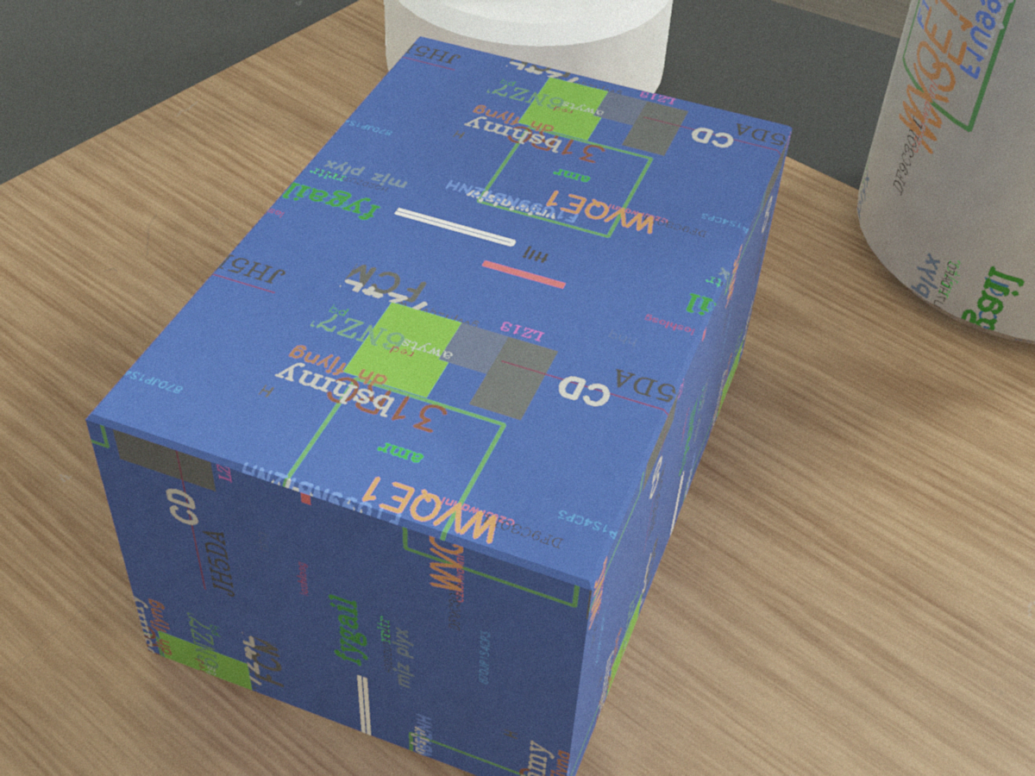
Is the box at (446, 406) less than 10 centimeters away from where the picture was taken? Write 1 for yes and 0 for no.
0
Say how much deeper point (851, 157) sits than point (517, 460). I need it in centimeters.
~17.0 centimeters
Calculate the distance from point (690, 379) to the box at (446, 406). I need it in centimeters.
~4.3 centimeters
Range to point (497, 295) (centimeters)?
~21.9 centimeters
Now find how far point (393, 598) is from point (643, 600). I need it in centimeters.
~6.8 centimeters
